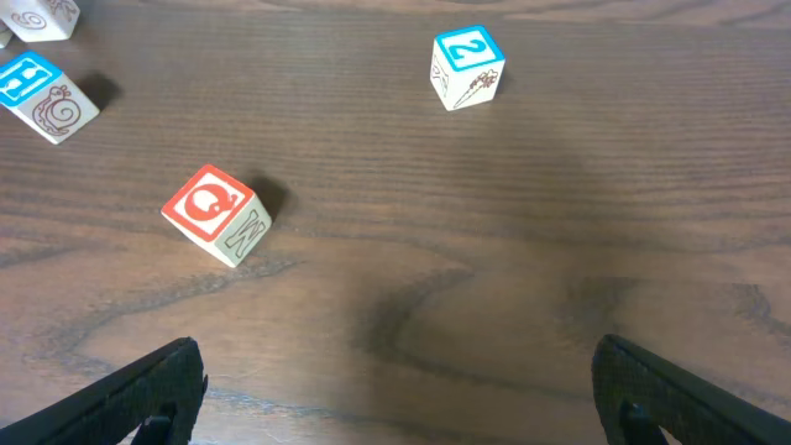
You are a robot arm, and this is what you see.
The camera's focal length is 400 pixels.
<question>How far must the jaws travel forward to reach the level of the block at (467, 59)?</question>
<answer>15.3 cm from the fingertips.</answer>
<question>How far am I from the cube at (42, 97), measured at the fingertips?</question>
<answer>It measures 23.2 cm.</answer>
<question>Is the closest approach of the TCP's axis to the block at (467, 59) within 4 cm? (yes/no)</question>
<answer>no</answer>
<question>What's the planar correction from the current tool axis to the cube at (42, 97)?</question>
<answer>It's 18.0 cm left and 4.4 cm up.</answer>
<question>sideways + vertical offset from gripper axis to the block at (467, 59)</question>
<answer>You'd move 3.9 cm right and 6.1 cm up.</answer>
